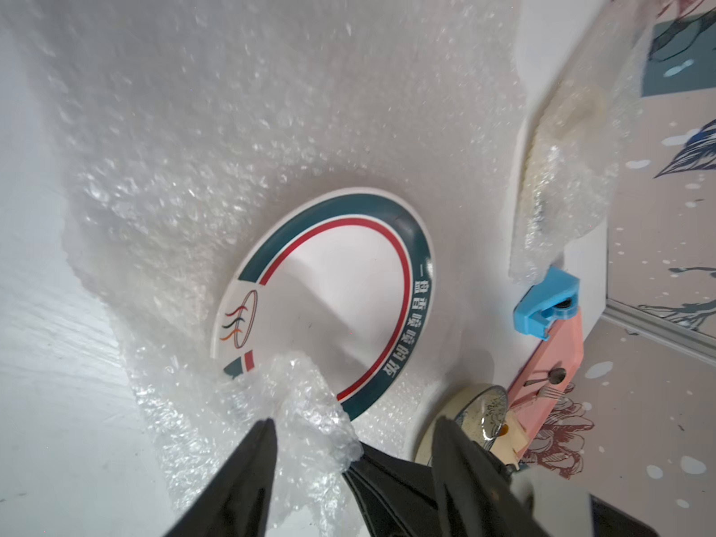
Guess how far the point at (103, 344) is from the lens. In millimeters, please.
149 mm.
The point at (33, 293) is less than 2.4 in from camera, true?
No.
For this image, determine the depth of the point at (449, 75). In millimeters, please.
218 mm.
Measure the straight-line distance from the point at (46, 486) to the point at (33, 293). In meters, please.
0.105 m.
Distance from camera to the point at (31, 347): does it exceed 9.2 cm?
Yes.
